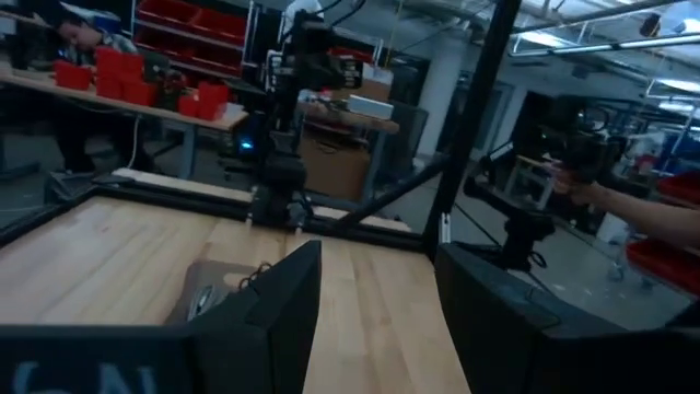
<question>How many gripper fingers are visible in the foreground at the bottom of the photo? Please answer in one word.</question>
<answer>Two</answer>
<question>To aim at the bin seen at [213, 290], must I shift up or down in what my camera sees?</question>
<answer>Down.</answer>
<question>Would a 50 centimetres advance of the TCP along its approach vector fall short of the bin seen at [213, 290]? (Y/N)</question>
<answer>N.</answer>
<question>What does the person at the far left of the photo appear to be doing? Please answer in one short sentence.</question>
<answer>The person appears to be working while seated at a table.</answer>
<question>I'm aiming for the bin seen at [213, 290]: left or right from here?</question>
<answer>Left.</answer>
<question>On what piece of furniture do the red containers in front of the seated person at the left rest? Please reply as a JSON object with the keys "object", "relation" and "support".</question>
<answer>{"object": "red containers", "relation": "on", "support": "table"}</answer>
